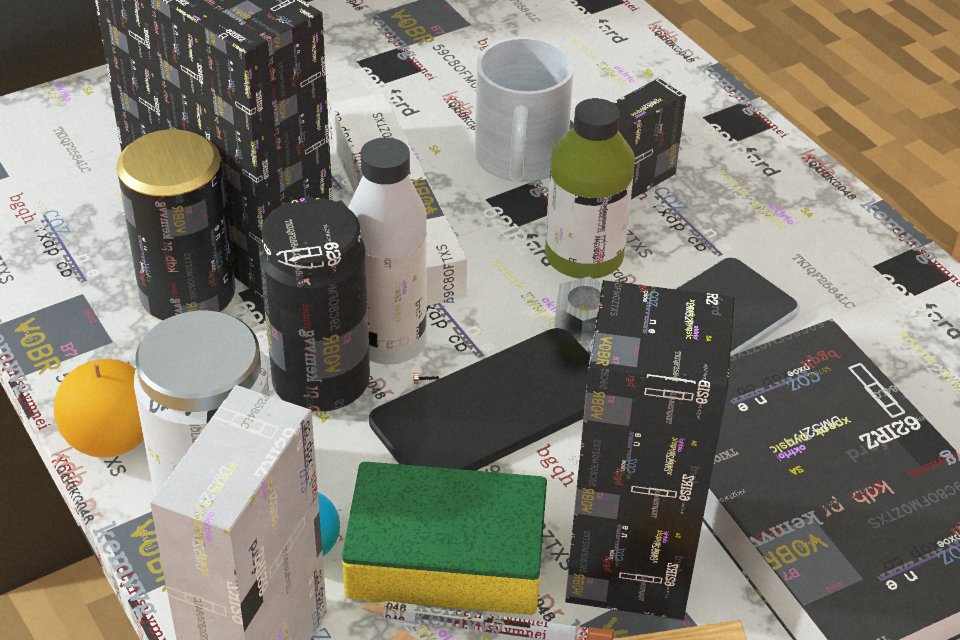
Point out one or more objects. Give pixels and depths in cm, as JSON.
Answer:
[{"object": "box", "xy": [648, 446], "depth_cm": 83.1}, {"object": "pencil", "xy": [484, 622], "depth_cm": 91.4}]

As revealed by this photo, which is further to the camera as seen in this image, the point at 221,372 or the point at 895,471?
the point at 895,471

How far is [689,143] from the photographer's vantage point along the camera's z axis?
1.249 metres

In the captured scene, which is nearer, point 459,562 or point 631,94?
point 459,562

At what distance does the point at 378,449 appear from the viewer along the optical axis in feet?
3.339

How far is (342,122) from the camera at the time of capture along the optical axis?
1198 millimetres

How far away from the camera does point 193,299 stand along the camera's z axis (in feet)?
3.525

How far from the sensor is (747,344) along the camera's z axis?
1.083m

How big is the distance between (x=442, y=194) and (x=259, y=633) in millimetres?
457

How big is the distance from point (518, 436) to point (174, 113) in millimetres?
314

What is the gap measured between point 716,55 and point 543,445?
1.528 metres

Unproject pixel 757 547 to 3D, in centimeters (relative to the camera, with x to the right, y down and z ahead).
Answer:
(16.0, 13.2, 92.7)

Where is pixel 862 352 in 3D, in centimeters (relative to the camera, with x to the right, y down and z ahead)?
(24.9, 2.1, 104.3)

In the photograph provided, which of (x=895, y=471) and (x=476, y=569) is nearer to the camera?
(x=476, y=569)

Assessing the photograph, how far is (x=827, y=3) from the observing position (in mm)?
2546

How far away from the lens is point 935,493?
3.147 ft

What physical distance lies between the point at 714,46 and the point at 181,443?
1.705 metres

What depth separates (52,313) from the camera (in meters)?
1.099
